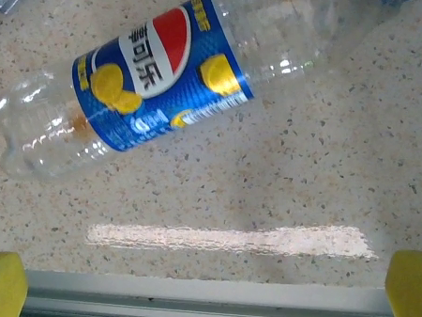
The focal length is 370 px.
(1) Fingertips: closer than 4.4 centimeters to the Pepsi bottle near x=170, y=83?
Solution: No
